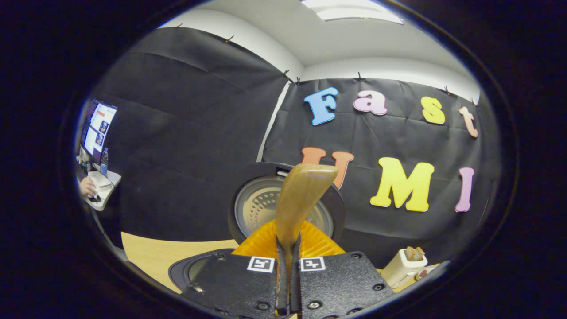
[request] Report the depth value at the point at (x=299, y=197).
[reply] 9.1cm
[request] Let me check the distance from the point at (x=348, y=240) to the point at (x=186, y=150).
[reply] 110.2cm
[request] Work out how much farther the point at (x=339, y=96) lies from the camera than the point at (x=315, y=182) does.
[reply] 79.4cm
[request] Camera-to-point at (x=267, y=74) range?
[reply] 106.5cm
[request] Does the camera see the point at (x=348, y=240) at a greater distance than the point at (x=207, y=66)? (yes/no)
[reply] no
